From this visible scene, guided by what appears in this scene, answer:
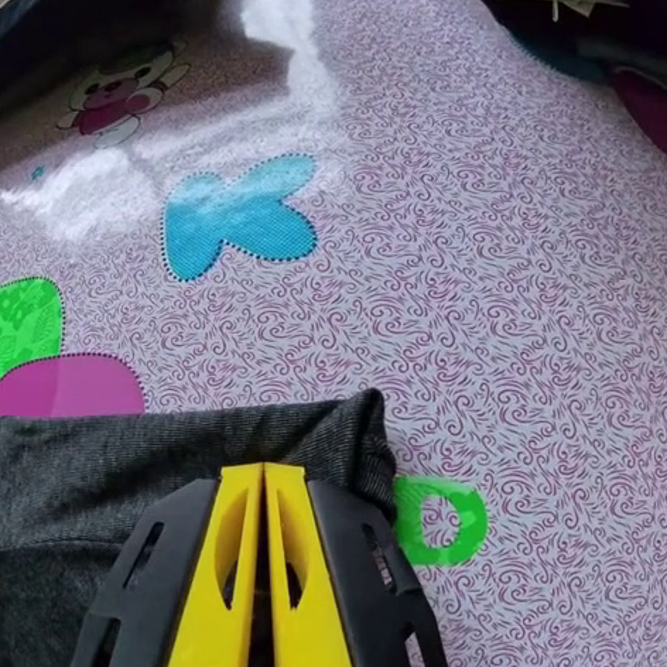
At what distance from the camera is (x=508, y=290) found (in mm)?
174

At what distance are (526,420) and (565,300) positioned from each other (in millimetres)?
58

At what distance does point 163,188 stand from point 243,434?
15.2 centimetres

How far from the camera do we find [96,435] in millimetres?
164

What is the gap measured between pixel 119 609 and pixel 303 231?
17.3 centimetres

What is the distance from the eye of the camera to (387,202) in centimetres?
19.4

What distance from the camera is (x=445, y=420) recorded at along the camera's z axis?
0.518 ft

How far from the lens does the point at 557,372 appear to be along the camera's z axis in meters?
0.16

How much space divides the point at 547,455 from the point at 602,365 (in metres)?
0.05

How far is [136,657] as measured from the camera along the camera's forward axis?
0.04 m

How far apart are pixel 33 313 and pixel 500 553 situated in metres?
0.28

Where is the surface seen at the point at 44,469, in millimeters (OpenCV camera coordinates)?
(-149, 61, 162)

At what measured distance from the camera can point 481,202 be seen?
19.0 centimetres

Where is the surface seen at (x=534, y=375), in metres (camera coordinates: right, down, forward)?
(0.084, 0.012, 0.161)

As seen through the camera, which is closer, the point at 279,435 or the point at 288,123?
the point at 279,435

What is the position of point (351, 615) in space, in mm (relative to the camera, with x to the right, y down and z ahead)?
(5, 51, 62)

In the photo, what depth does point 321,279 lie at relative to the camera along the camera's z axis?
0.602 ft

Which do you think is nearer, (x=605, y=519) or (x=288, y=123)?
(x=605, y=519)

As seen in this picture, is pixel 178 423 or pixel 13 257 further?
pixel 13 257

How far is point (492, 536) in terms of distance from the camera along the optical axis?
0.461ft

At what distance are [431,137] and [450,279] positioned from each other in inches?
3.29
